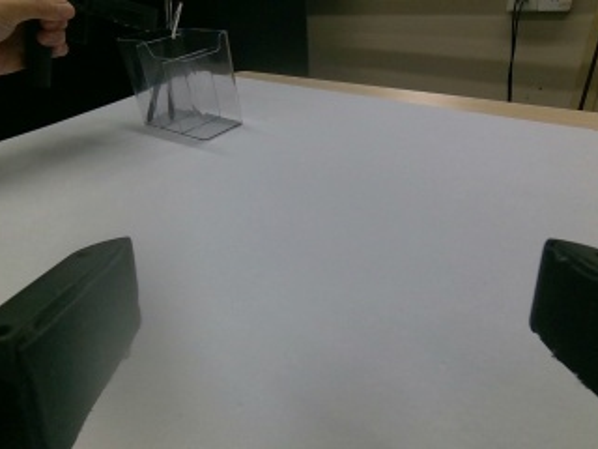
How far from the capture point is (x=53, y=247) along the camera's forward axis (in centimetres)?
30.0

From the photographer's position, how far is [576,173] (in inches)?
12.02

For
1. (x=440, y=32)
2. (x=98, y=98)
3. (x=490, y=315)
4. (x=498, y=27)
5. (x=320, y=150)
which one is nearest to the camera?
(x=490, y=315)

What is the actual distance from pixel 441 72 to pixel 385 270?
4.737 ft

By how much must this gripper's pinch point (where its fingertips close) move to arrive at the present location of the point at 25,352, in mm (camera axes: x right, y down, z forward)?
(-45, 11, -59)

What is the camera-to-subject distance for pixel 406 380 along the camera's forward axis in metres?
0.180

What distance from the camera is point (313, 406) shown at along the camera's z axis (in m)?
0.175

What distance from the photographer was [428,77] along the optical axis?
151.6 centimetres

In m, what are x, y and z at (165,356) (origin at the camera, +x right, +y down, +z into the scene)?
(-0.068, 0.067, 0.206)

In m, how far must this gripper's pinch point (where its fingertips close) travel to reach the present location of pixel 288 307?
0.120

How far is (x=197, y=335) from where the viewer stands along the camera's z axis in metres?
0.216

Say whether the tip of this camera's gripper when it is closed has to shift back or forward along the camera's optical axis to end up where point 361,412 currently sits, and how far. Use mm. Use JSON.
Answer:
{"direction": "forward", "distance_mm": 58}

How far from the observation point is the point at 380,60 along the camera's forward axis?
5.262 ft

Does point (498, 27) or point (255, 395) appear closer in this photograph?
point (255, 395)

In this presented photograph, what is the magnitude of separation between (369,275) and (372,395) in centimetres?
7.7

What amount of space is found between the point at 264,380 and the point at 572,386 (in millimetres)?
132

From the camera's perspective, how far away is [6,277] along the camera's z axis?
0.902 feet

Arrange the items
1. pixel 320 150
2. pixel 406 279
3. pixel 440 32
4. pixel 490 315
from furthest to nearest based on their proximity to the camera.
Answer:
pixel 440 32
pixel 320 150
pixel 406 279
pixel 490 315

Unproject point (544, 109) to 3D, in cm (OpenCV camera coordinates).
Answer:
(28.0, -13.1, 46.1)

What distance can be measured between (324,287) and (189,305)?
3.09 inches

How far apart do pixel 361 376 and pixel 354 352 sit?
14mm

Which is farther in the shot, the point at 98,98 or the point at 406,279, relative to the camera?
the point at 98,98

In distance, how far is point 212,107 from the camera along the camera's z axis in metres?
0.433

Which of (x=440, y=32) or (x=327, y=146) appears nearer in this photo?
(x=327, y=146)

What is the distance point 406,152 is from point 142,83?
0.993 ft

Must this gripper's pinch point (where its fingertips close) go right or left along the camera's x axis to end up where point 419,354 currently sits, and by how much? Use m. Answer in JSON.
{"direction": "right", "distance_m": 0.048}

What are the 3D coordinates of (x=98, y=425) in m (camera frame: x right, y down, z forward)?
(-0.089, 0.089, 0.179)
